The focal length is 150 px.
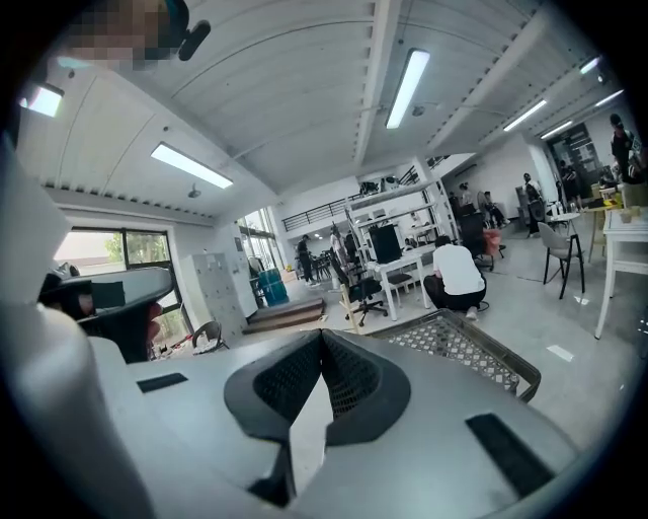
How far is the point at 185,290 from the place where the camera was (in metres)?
2.163

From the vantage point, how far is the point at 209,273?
2.388 meters

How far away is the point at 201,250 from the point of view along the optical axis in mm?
2757

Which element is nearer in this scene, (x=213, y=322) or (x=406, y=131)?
(x=213, y=322)

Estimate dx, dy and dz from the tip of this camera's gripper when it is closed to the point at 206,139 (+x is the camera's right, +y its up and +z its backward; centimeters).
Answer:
(-120.4, 125.1, -98.1)

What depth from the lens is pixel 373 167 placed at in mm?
2909

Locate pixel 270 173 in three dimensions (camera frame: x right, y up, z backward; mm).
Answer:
(-976, 1503, -2489)

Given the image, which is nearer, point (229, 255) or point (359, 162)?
point (359, 162)

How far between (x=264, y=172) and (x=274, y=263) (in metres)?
2.957

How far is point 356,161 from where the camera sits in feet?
9.087

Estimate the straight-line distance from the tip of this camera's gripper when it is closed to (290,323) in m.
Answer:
2.780

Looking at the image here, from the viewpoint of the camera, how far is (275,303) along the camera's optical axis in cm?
368.0

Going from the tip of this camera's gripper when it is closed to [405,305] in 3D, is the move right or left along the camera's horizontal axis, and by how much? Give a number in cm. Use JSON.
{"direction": "right", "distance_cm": 117.8}

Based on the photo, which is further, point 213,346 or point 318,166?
point 318,166

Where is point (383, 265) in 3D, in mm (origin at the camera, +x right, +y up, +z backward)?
(731, -105, -1832)

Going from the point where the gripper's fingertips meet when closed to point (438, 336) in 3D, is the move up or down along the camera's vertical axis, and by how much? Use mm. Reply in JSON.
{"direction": "down", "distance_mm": 289}

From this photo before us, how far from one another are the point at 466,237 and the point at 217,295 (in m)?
4.494

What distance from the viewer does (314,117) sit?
1527 mm

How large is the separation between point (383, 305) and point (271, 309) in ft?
7.839

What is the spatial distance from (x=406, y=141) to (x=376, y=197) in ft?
4.881

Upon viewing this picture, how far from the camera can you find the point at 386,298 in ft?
7.882

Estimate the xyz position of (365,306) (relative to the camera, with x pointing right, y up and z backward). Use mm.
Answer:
(586, -726, -2116)

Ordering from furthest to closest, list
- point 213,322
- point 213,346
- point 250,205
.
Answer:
point 250,205 → point 213,322 → point 213,346

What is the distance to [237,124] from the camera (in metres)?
1.249

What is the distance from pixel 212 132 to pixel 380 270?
2.513 m

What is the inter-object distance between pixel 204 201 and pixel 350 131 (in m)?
2.905

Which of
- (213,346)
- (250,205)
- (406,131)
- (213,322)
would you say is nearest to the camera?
(213,346)
